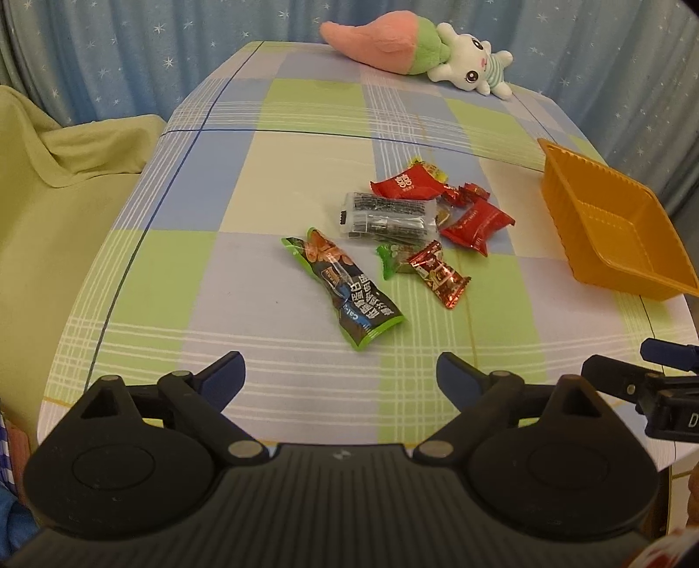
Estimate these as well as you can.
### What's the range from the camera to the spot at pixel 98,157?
28.9 inches

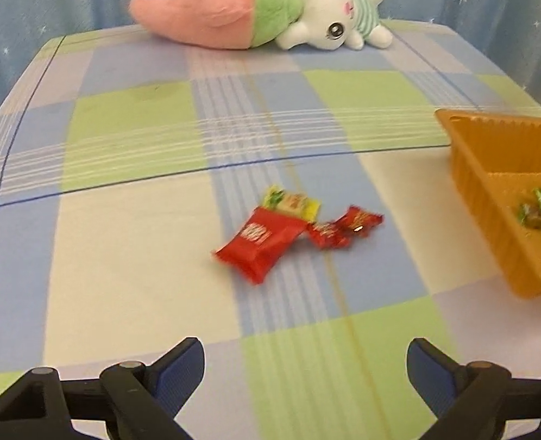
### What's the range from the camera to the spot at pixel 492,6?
32.3 inches

